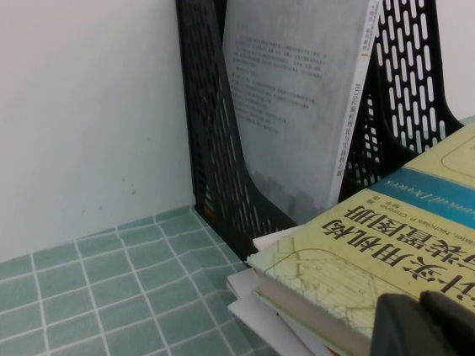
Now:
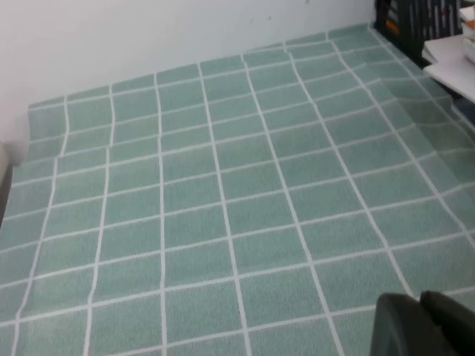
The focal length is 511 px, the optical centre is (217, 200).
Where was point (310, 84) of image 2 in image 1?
[142, 273]
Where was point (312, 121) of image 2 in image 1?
[146, 318]
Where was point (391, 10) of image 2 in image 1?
[206, 199]
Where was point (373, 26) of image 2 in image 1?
[194, 208]
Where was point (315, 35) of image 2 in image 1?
[144, 219]
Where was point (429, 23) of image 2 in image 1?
[236, 220]
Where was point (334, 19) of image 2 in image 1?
[160, 204]
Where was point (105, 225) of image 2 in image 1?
out of view
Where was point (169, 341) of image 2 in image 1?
out of view
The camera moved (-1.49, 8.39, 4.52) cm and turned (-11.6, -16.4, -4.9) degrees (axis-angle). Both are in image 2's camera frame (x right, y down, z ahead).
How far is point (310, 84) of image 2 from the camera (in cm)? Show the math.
Match in image 1: (142, 273)
Lens distortion: small
With the camera's turn undone = (142, 273) rotated by (11.6, 16.4, 4.9) degrees = (288, 168)
Parallax in y = 168 - 84 = 84 px
Pixels from centre = 168 - 200 = -32 px
Depth = (focal length * move down - pixels from centre * move ahead) / parallax = (511 * 8.39 - (-32) * 4.52) / 84 = (4287.29 - (-144.64)) / 84 = 4431.93 / 84 = 52.8 cm
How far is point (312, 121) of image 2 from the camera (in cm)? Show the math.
Match in image 1: (146, 318)
Lens distortion: small
With the camera's turn undone = (146, 318) rotated by (11.6, 16.4, 4.9) degrees = (288, 212)
Parallax in y = 212 - 121 = 91 px
Pixels from centre = 212 - 200 = 12 px
Depth = (focal length * move down - pixels from centre * move ahead) / parallax = (511 * 8.39 - 12 * 4.52) / 91 = (4287.29 - 54.24) / 91 = 4233.05 / 91 = 46.5 cm
